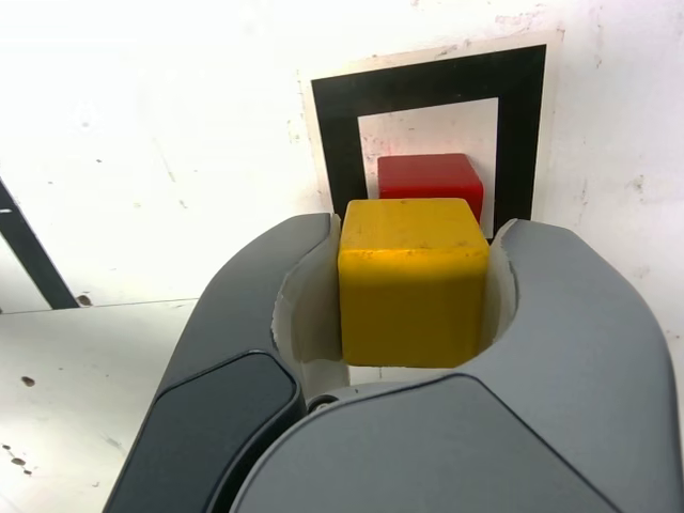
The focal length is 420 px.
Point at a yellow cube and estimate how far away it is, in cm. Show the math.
Location: (412, 259)
Edges: (339, 283), (484, 283)
Span in pixels = 484 - 339 = 145 px
Physical span ≈ 3.7 cm
Depth = focal length × physical span / span in pixels = 420 × 3.7 / 145 = 10.7 cm
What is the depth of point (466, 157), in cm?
18.9
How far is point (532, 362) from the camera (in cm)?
6.4
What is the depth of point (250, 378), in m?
0.07
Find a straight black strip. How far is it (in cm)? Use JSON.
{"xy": [15, 229], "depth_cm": 23.2}
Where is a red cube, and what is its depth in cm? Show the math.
Location: (447, 175)
Edges: (377, 166), (483, 190)
Span in pixels = √((483 - 377)² + (190 - 166)²) = 109 px
Physical span ≈ 4.8 cm
Depth = focal length × physical span / span in pixels = 420 × 4.8 / 109 = 18.5 cm
